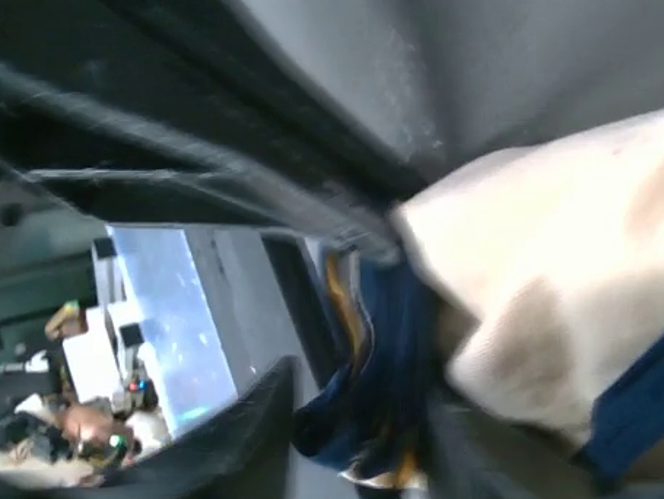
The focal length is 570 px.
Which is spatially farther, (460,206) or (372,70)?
(372,70)

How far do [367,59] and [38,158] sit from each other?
0.079m

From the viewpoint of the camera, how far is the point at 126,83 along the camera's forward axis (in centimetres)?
9.3

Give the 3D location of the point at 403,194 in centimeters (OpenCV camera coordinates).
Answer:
(1.5, -1.1, 11.7)

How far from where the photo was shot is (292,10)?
0.586 feet

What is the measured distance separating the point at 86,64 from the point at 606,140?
0.079m

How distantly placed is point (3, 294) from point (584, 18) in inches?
126.28

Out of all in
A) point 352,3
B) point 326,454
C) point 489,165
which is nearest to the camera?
point 489,165

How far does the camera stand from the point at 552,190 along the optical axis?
88 millimetres

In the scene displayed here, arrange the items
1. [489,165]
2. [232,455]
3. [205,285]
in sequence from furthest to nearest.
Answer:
[205,285] → [489,165] → [232,455]

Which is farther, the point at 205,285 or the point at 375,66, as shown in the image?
the point at 205,285

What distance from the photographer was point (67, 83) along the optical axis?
0.089m

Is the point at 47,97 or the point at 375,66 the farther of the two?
the point at 375,66

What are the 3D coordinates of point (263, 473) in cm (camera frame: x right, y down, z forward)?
(-1.2, 3.8, 9.5)

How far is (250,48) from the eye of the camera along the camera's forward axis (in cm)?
10.3

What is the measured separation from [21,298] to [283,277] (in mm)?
3035

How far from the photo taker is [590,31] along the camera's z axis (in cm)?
8.9

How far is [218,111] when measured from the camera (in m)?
0.100

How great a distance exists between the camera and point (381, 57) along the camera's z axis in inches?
5.58

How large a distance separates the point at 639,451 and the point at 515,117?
62 millimetres

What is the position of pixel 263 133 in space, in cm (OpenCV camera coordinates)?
(-1.2, -2.0, 10.3)

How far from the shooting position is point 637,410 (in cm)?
8.2
